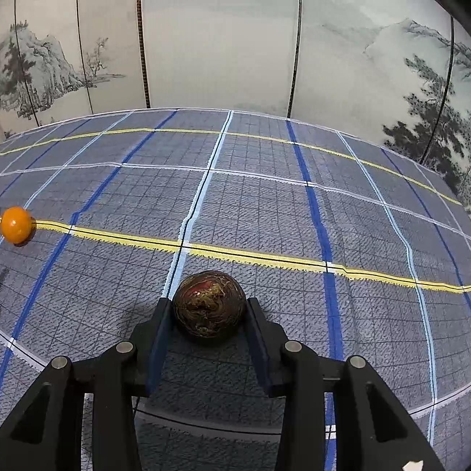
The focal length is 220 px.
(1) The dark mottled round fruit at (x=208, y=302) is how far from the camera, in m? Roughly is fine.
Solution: The camera is 0.10 m from the dark mottled round fruit at (x=208, y=302).
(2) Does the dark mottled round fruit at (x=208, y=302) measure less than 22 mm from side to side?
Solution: nope
